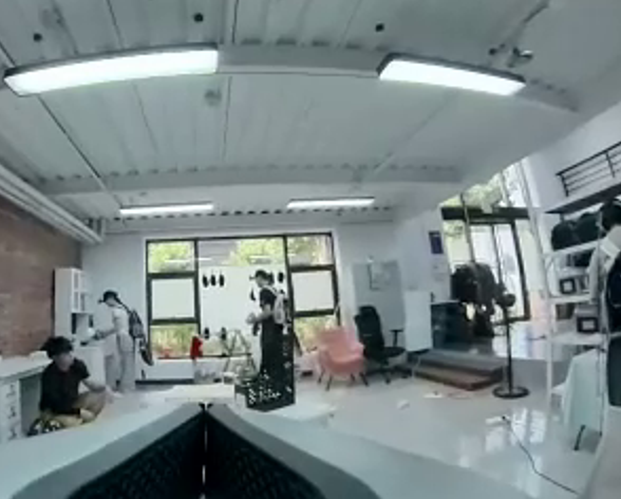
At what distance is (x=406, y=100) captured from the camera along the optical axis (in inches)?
113.90

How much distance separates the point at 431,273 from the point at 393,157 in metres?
2.484

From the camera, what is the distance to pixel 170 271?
14.692ft

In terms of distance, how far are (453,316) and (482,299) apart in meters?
0.600

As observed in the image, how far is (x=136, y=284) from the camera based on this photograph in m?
4.296

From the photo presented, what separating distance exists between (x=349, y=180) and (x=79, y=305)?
13.871 feet

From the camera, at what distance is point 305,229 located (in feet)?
16.902

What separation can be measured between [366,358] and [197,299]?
2788 millimetres

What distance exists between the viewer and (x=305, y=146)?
352.6 centimetres

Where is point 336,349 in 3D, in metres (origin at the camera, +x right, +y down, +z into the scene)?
(0.427, 1.475, 4.768)

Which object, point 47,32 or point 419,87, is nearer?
point 47,32

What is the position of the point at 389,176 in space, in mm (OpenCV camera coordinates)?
(1071, -956, 4362)

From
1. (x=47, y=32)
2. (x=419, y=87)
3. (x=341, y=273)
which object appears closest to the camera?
(x=47, y=32)

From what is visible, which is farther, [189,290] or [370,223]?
[370,223]

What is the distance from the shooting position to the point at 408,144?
3812mm

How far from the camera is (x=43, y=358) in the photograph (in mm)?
2455

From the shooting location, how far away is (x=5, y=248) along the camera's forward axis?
8.009 ft

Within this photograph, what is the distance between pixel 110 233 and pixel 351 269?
12.723 ft

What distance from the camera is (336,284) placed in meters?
5.152

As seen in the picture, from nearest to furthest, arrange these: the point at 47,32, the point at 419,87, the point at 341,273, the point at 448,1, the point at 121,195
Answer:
the point at 47,32 < the point at 448,1 < the point at 419,87 < the point at 121,195 < the point at 341,273

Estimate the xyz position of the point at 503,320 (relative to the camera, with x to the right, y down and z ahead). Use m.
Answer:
(3.597, 1.253, 5.806)

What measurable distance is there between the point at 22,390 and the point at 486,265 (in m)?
6.823

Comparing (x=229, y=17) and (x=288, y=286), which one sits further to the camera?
(x=288, y=286)
